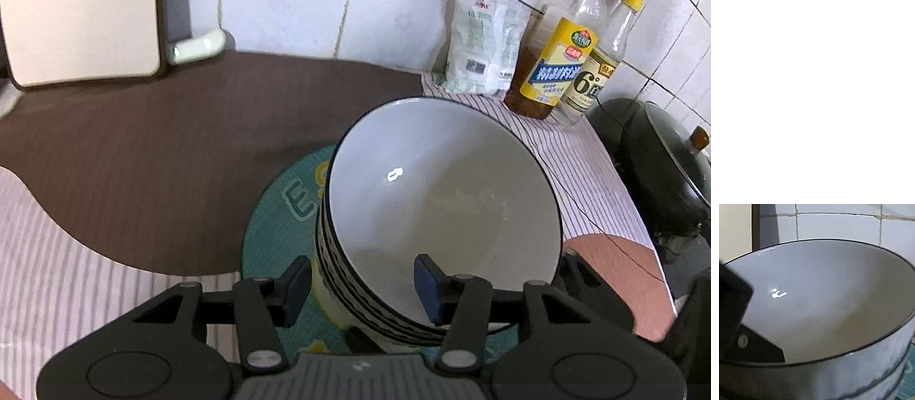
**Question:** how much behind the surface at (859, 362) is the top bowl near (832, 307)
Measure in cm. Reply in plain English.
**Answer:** About 7.8 centimeters further away.

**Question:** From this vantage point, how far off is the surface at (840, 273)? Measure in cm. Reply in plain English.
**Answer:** The camera is 15.0 centimeters from the surface at (840, 273).

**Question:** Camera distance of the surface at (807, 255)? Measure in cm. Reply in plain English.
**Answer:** 15.8 centimeters, roughly.

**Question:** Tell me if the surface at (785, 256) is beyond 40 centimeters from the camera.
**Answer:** No.

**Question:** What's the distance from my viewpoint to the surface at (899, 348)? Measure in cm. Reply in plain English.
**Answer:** It's about 8.0 centimeters away.

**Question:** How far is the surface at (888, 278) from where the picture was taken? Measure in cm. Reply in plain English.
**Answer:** Maybe 12.4 centimeters.

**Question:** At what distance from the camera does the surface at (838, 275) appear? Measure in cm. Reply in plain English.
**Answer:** It's about 15.1 centimeters away.

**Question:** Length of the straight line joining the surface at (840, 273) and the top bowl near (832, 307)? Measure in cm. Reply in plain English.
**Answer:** Looks like 2.1 centimeters.

